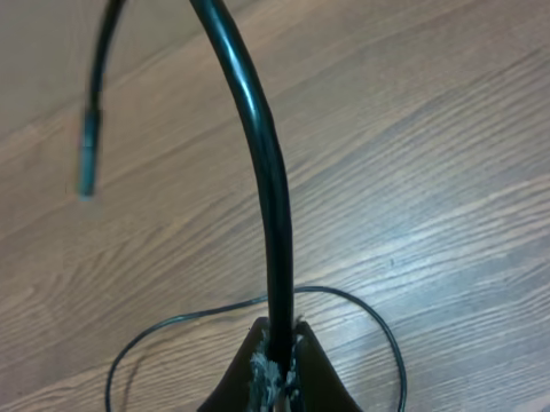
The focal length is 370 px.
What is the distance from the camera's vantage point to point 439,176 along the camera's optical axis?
0.365 meters

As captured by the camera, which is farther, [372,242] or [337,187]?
[337,187]

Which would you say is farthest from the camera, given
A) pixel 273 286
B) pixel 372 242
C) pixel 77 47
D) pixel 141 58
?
pixel 141 58

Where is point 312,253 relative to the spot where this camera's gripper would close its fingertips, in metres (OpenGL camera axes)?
(0.036, -0.014, -0.284)

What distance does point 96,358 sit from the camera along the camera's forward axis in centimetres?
41.2

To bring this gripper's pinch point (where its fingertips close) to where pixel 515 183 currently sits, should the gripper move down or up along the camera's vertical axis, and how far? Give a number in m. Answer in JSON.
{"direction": "up", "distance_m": 0.055}

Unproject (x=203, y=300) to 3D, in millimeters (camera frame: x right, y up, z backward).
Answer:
(-76, -100, -397)

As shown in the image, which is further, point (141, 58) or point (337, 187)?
point (141, 58)

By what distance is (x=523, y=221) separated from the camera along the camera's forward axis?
33.0cm

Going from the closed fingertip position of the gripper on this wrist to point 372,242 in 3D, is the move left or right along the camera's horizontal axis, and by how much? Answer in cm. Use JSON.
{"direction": "right", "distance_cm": 9.4}

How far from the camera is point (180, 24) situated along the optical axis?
0.505m

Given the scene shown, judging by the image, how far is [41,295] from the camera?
460 mm

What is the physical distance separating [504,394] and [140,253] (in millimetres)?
386

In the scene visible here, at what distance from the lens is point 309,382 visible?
2.44 inches

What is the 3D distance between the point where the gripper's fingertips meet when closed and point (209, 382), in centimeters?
31.5

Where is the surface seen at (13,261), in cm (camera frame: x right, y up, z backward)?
(-33.9, -7.2, -49.0)

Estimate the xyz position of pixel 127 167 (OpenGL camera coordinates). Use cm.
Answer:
(-18.9, 4.9, -48.4)

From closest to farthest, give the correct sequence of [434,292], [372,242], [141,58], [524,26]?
[434,292] < [372,242] < [524,26] < [141,58]

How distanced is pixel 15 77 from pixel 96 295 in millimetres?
312

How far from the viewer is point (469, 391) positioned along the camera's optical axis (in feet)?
0.993

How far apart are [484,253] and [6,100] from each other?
0.624m

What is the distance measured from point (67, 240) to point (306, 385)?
1.616 ft

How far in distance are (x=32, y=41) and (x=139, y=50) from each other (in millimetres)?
124

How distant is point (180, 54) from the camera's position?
1.709ft

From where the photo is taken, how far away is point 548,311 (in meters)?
0.303

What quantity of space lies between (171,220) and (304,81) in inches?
8.99

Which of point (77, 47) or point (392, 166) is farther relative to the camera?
point (77, 47)
